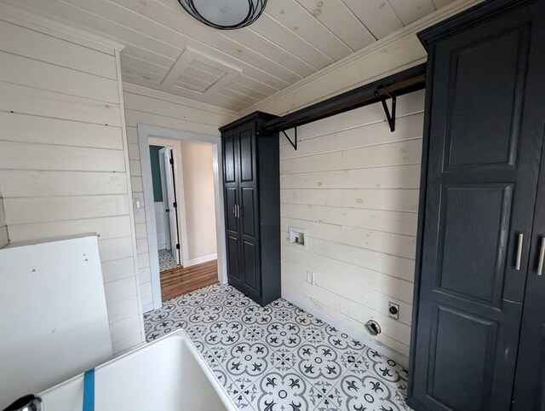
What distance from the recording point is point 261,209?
7.64ft

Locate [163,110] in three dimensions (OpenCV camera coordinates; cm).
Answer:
(-126, -110, 241)

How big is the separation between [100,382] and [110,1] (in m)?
1.97

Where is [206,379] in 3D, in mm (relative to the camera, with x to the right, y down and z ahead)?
(-284, 747, 899)

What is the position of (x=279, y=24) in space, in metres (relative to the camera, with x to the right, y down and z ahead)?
(0.05, -1.20, 1.38)

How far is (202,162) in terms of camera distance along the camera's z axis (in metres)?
3.82

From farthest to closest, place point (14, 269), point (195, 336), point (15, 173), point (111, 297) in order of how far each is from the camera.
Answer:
point (195, 336), point (111, 297), point (15, 173), point (14, 269)

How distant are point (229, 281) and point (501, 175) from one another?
294 cm

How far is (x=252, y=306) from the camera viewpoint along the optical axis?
2455mm

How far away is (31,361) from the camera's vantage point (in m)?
1.06

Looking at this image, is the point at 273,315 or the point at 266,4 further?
the point at 273,315

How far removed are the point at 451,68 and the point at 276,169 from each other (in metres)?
1.67

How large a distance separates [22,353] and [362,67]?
2797mm

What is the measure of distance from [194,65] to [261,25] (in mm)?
757

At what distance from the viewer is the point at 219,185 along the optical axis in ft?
9.53

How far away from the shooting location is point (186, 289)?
2920 mm

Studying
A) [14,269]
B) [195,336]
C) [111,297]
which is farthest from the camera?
[195,336]

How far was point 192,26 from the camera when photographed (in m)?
1.39

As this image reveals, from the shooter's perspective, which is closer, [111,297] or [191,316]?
[111,297]

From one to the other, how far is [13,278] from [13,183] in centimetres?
63

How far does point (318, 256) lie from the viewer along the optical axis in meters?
2.16

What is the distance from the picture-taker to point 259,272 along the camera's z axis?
242cm

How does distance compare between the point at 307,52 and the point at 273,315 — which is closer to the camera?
the point at 307,52
